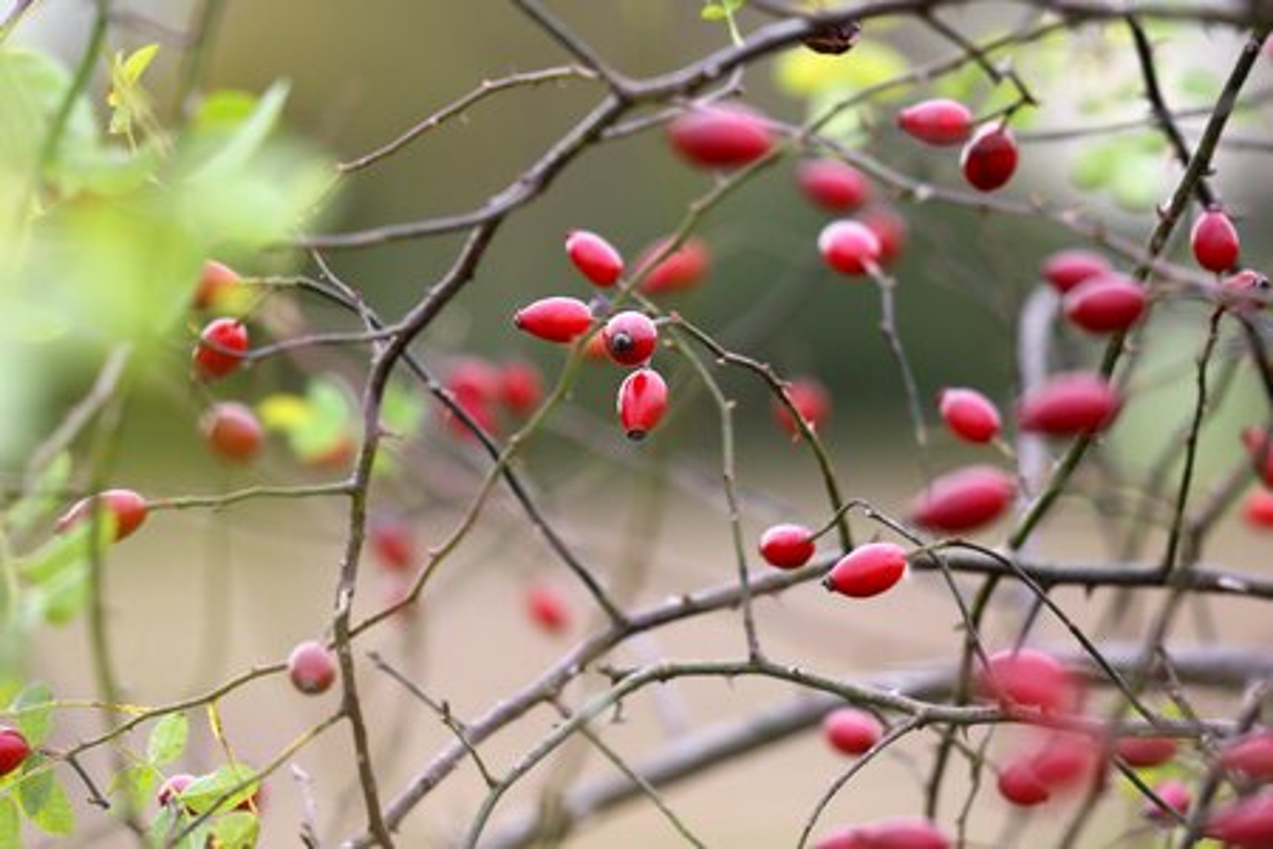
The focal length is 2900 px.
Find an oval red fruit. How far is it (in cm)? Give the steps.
Position in the image: (719, 137)
Opposite edges: (669, 134), (770, 137)
Apparent size = √((770 - 669)² + (137 - 134)²) = 101 px
Physical size ≈ 2.1 cm
Depth = focal length · physical size / apparent size = 2900 · 2.1 / 101 = 60.3 cm
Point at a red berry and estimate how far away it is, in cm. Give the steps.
Position in the image: (963, 499)
Opposite edges: (912, 519), (1014, 482)
Apparent size = √((1014 - 912)² + (519 - 482)²) = 109 px
Physical size ≈ 2.0 cm
Depth = focal length · physical size / apparent size = 2900 · 2.0 / 109 = 53.2 cm
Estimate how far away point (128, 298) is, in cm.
34.7
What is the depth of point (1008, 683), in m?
0.503
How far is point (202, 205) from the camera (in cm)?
36.2
